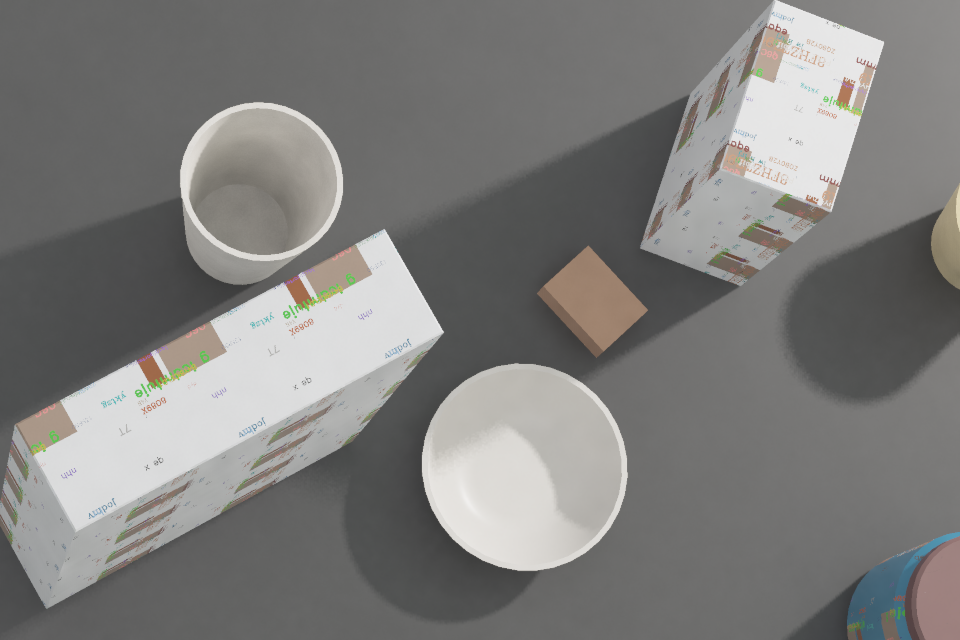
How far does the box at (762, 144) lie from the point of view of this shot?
Maybe 151 cm.
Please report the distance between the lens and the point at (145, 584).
Looks like 158 cm.
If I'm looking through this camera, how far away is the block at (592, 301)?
164 cm from the camera.
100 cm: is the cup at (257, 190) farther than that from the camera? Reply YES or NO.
YES
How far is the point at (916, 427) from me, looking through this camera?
The point at (916, 427) sits about 168 cm away.
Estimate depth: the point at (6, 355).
Roughly 159 cm from the viewpoint.
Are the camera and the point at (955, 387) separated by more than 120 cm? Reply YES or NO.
YES
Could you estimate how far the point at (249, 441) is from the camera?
I'd say 133 cm.
